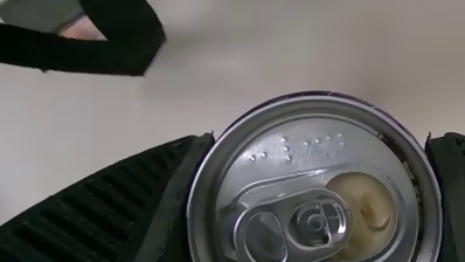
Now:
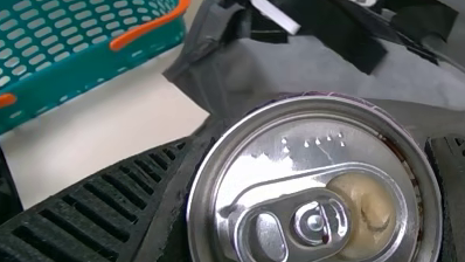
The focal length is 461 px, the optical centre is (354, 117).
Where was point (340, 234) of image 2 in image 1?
moved
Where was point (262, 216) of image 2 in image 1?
moved
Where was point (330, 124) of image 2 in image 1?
moved
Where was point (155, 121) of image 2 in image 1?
out of view
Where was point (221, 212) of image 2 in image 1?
moved
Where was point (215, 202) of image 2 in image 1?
moved
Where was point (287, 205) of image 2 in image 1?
moved
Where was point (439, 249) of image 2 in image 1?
on the gripper
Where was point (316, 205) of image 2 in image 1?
moved
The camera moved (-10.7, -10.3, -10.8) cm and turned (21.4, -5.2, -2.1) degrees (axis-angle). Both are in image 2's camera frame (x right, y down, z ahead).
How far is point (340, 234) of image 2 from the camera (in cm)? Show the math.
Same point in image 1: it moved, so can't triangulate
Estimated depth: about 9.3 cm
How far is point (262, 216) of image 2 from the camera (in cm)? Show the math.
Same point in image 1: it moved, so can't triangulate
Estimated depth: about 9.5 cm
